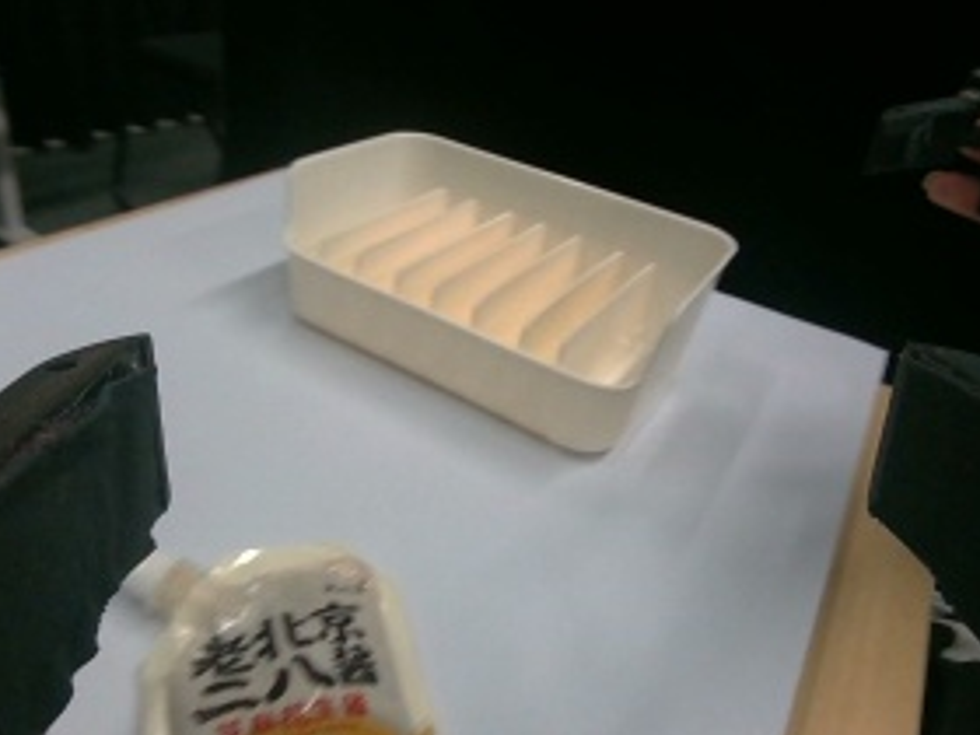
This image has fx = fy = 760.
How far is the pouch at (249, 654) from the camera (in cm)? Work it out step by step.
Real size: about 9.0 cm
Edges: (152, 654), (411, 654)
Size in the image = 411 - 152 = 259 px
Depth = focal length * real size / size in the image = 760 * 9.0 / 259 = 26.4 cm
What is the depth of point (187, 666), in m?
0.251
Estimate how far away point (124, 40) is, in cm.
231.2
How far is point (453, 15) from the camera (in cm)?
108.5
